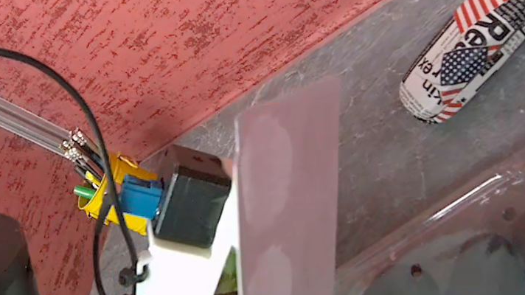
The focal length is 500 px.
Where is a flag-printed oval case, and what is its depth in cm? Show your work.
Position in the image: (497, 15)
Opposite edges: (456, 10), (509, 58)
Span in pixels = sqrt((509 - 456)^2 + (58 - 10)^2) = 72 px
Actual span ≈ 5.8 cm
Distance = focal length * actual span / span in pixels = 500 * 5.8 / 72 = 40.3 cm
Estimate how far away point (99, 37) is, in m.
0.752
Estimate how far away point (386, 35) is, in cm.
56.1
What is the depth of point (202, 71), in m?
0.782
